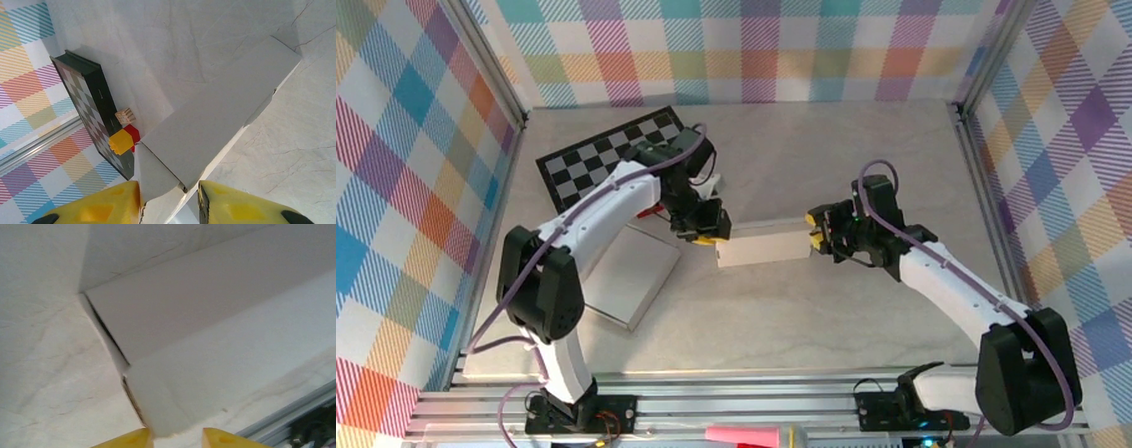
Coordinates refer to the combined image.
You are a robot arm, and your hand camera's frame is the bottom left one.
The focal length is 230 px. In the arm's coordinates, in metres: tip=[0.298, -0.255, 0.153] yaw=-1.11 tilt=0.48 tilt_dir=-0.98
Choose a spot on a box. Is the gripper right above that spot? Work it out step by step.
Box: at (226, 345)
Where the gripper would land: (106, 340)
Gap right in the picture ≈ 0.041 m
Gap up in the picture ≈ 0.026 m (measured parallel to the ground, though from here the point appears below the landing spot)
Picture right, in the arm's axes = (cos(yaw), sin(yaw)) = (cos(-1.11), sin(-1.11)) = (0.445, -0.896)
Picture up, in the arm's axes = (-sin(yaw), cos(yaw)) = (0.896, 0.445)
Move = gap right × picture right + gap up × picture up = 0.041 × (0.445, -0.896) + 0.026 × (0.896, 0.445) = (0.042, -0.025) m
Goal = tip + move = (0.298, -0.255) + (0.042, -0.025) = (0.340, -0.280) m
Length of the move = √(0.042² + (-0.025)²) = 0.049 m
Lined up (within 0.02 m)? 0.049 ≥ 0.02, so no
